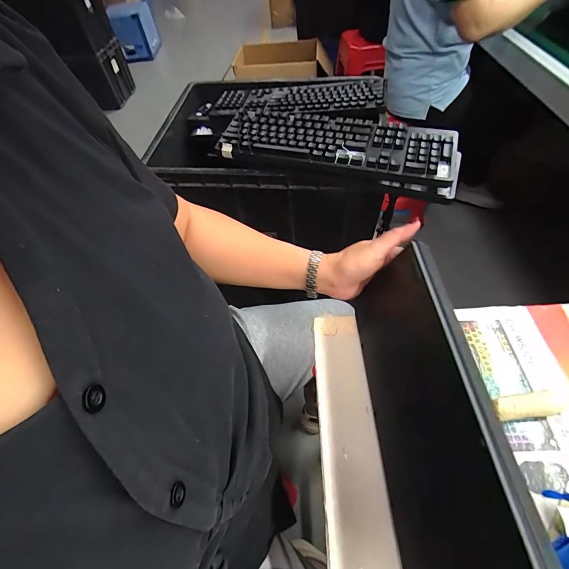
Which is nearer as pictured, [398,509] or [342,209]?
[398,509]

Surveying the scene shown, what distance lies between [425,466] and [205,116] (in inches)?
35.61

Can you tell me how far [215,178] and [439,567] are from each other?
708 mm

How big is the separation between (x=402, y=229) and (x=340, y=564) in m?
0.36

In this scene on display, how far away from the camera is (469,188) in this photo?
159.9cm

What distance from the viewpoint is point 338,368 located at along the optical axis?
1.377ft

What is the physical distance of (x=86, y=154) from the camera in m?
0.19

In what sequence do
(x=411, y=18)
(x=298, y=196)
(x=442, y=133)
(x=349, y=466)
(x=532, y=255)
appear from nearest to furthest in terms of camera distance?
(x=349, y=466)
(x=442, y=133)
(x=298, y=196)
(x=411, y=18)
(x=532, y=255)

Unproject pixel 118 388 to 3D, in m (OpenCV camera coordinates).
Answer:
(-0.083, 0.052, 0.156)

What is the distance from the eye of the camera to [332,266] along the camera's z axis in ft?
1.30

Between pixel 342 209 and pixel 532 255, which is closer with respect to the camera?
pixel 342 209

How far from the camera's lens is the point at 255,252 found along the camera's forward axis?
418mm

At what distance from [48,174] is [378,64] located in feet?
6.65

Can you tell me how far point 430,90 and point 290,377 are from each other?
1.05 m

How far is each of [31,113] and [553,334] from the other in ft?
1.98

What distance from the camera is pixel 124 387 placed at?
0.523 feet

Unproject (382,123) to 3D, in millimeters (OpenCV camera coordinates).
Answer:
(189, -310, 605)

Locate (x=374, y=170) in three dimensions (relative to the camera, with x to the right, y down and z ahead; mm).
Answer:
(160, -204, 559)

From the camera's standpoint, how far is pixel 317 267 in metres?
0.40

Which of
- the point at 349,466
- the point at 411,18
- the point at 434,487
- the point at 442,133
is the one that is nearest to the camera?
the point at 349,466

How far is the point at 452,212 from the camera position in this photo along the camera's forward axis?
1677 millimetres

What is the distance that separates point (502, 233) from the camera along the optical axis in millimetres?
1592

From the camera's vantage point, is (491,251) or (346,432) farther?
(491,251)
